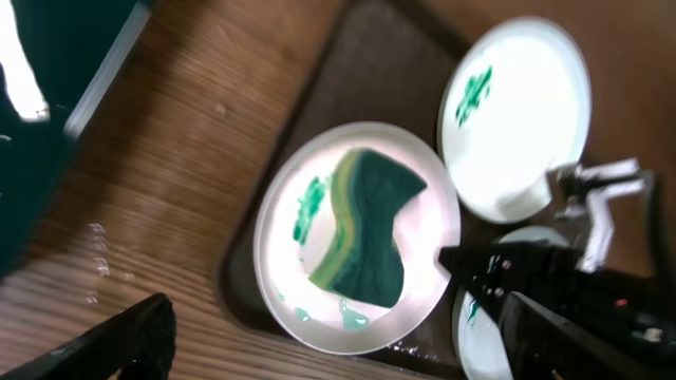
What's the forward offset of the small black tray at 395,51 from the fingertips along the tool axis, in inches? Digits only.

9.6

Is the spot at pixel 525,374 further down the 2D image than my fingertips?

yes

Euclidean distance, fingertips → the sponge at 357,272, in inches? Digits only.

6.2

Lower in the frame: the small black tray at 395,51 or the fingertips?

the fingertips

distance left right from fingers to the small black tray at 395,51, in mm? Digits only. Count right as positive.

49

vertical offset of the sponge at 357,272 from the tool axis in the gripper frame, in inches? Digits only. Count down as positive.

3.6

